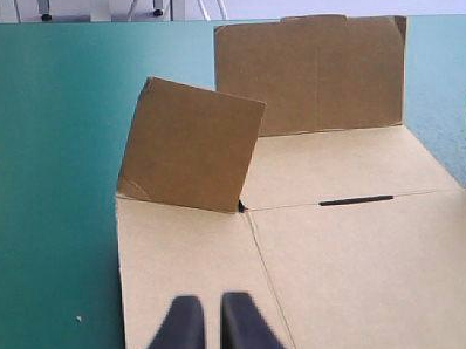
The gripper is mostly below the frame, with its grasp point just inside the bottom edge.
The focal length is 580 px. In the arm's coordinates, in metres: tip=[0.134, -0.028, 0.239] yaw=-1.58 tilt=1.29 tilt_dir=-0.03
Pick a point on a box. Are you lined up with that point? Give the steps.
Box: at (425, 295)
Spot straight below the gripper: below the picture
Error right in the picture ≈ 0.151 m
Error up in the picture ≈ 0.178 m
Picture right, in the arm's axes = (cos(yaw), sin(yaw)) = (cos(-1.58), sin(-1.58)) = (-0.009, -1.000)
Picture up, in the arm's axes = (-sin(yaw), cos(yaw)) = (1.000, -0.009)
Move = error right × picture right + error up × picture up = 0.151 × (-0.009, -1.000) + 0.178 × (1.000, -0.009) = (0.177, -0.153) m
Target = tip + move = (0.134, -0.028) + (0.177, -0.153) = (0.311, -0.181) m
Length of the move = √(0.177² + (-0.153)²) = 0.234 m
Lined up (within 0.02 m)? 0.234 ≥ 0.02, so no
